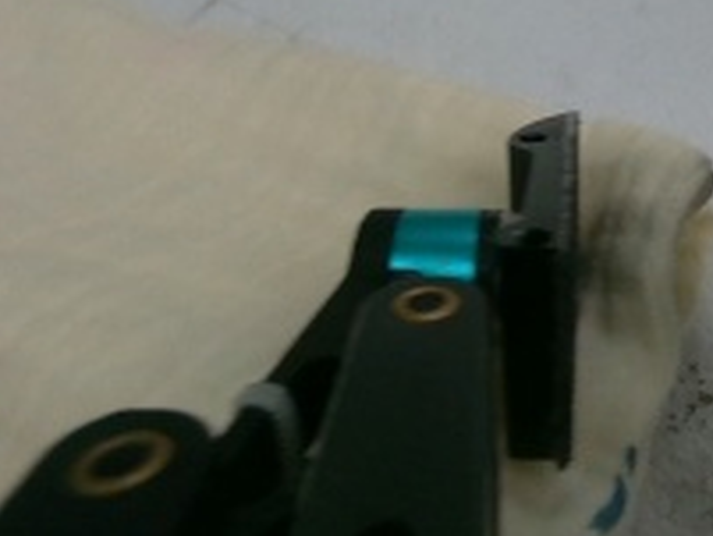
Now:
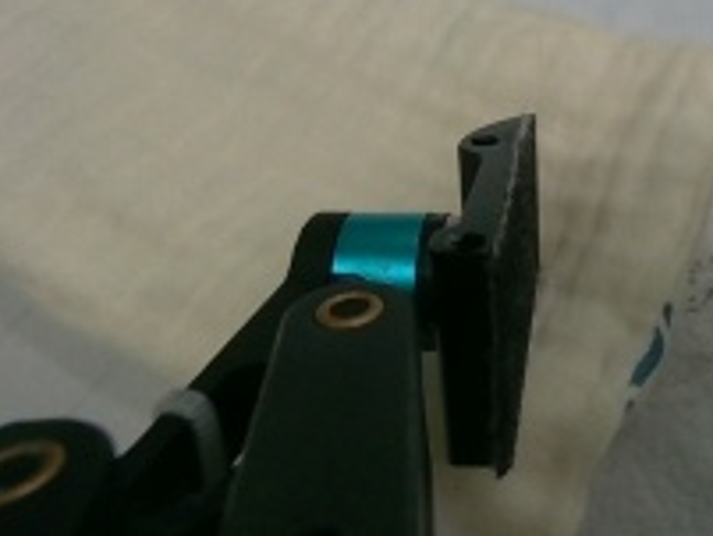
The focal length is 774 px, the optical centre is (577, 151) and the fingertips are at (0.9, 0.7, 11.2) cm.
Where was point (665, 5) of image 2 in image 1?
[628, 65]
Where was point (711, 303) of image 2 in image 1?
[692, 421]
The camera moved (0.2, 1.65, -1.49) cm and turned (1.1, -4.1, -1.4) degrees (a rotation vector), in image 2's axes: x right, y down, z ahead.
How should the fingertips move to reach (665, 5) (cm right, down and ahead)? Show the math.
In image 1: (628, 65)
Lens distortion: small
Corrected for the turn = (628, 65) rotated by (-1.1, 4.1, 1.4) degrees = (686, 81)
Parallax in y = 81 - 5 = 76 px
Pixels from centre = 81 - 151 = -70 px
Depth = (focal length · move down - pixels from centre · move ahead) / parallax = (774 · 1.65 - (-70) · (-1.49)) / 76 = (1277.1 - 104.3) / 76 = 1172.8 / 76 = 15.4 cm
Right of the camera = (x - centre x) · depth / focal length = (665 - 577) · 15.4 / 774 = 1.8 cm
Down from the camera = (y - centre y) · depth / focal length = (5 - 151) · 15.4 / 774 = -2.9 cm
Offset = (right, down, depth) - fingertips = (1.8, -2.9, 15.4) - (0.9, 0.7, 11.2) = (0.9, -3.6, 4.2) cm
Between the fingers? no
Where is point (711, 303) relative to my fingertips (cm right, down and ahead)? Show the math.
In image 1: (692, 421)
Lens distortion: small
Corrected for the turn = (692, 421) rotated by (-1.1, 4.1, 1.4) degrees = (743, 445)
Parallax in y = 445 - 303 = 142 px
Pixels from centre = 445 - 151 = 294 px
Depth = (focal length · move down - pixels from centre · move ahead) / parallax = (774 · 1.65 - 294 · (-1.49)) / 142 = (1277.1 - (-438.06)) / 142 = 1715.16 / 142 = 12.1 cm
Right of the camera = (x - centre x) · depth / focal length = (711 - 577) · 12.1 / 774 = 2.1 cm
Down from the camera = (y - centre y) · depth / focal length = (303 - 151) · 12.1 / 774 = 2.4 cm
Offset = (right, down, depth) - fingertips = (2.1, 2.4, 12.1) - (0.9, 0.7, 11.2) = (1.2, 1.7, 0.9) cm
Between the fingers? no
